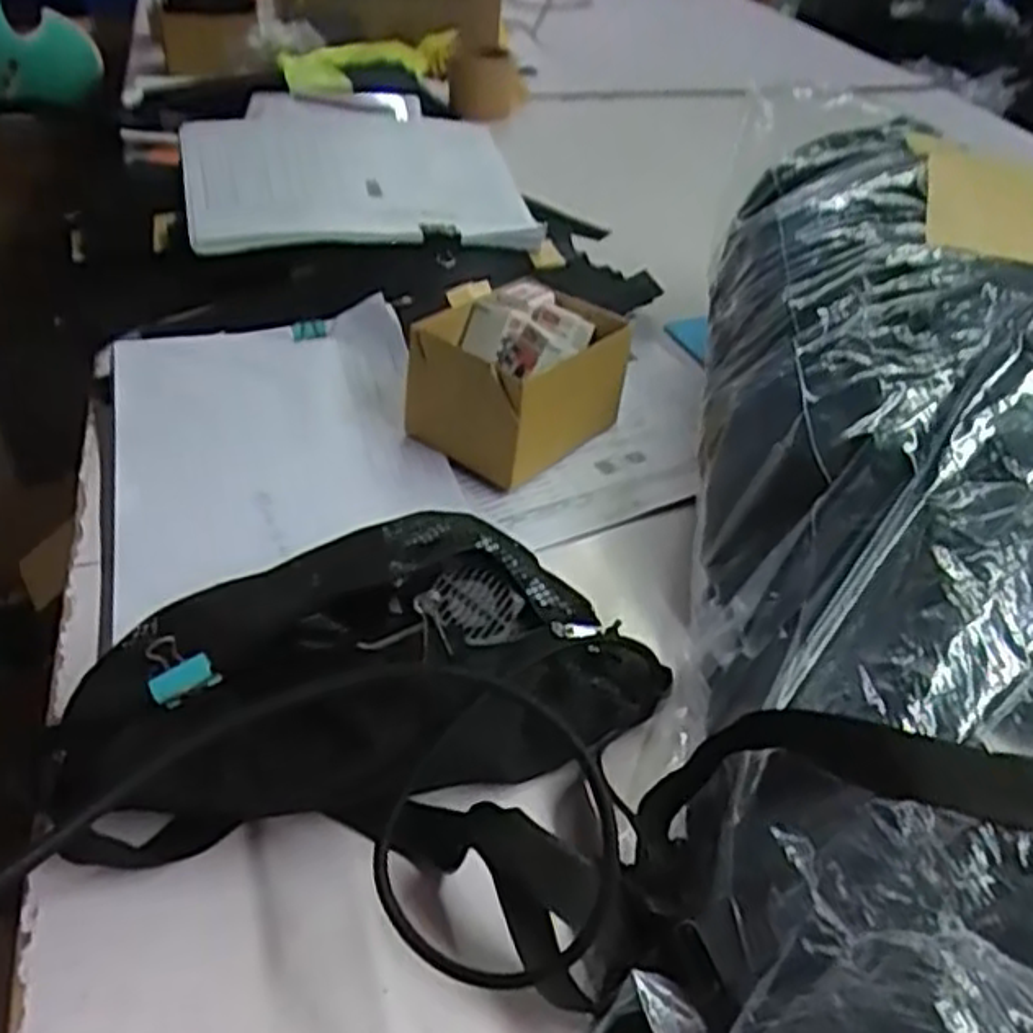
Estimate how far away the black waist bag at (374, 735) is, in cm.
44.6
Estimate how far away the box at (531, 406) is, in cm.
66.7
